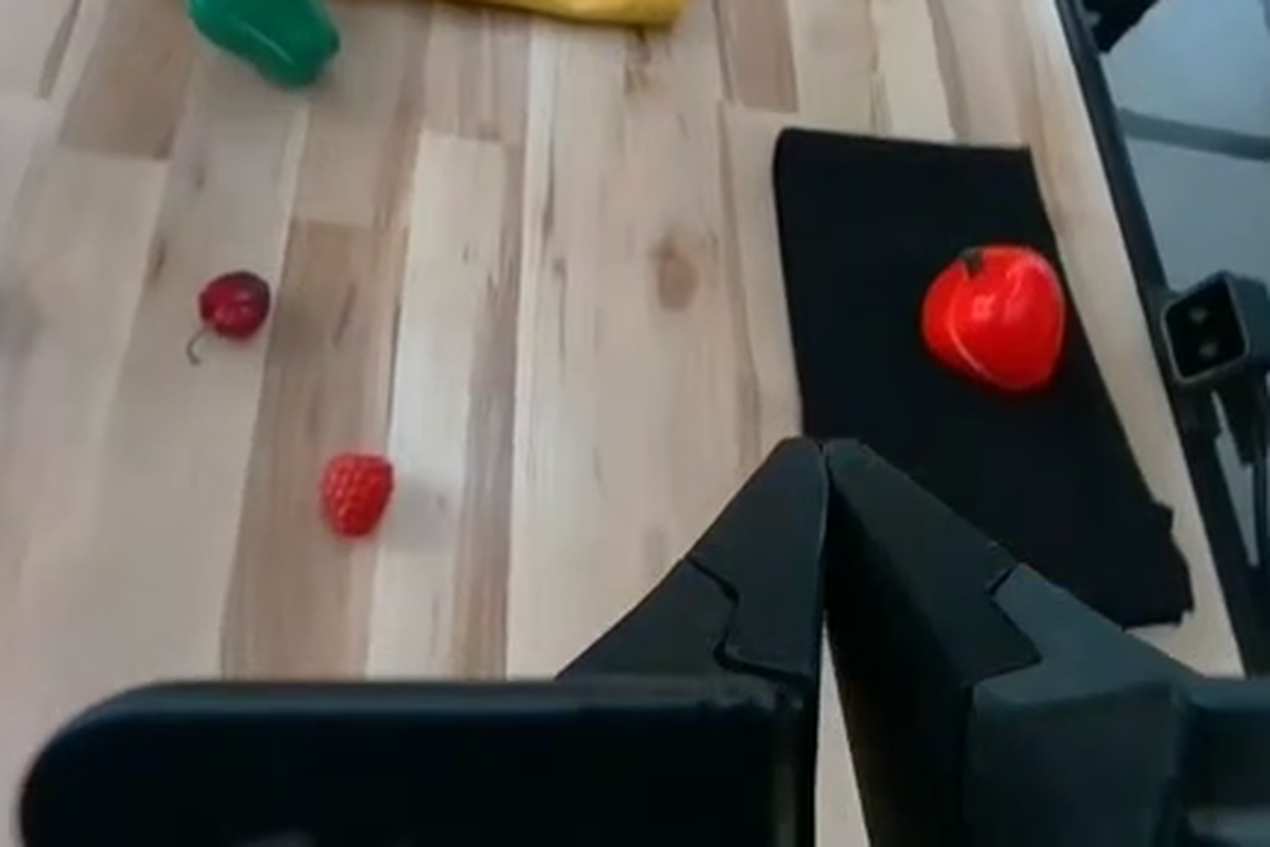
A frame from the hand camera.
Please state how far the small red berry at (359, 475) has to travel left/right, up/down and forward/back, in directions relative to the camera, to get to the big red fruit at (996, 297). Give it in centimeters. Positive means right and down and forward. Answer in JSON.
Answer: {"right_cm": 23.1, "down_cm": -6.1, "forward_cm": 8.4}
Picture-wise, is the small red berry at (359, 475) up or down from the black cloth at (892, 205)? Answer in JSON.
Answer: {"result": "down"}
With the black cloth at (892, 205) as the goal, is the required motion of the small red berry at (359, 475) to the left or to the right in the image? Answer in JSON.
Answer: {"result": "right"}
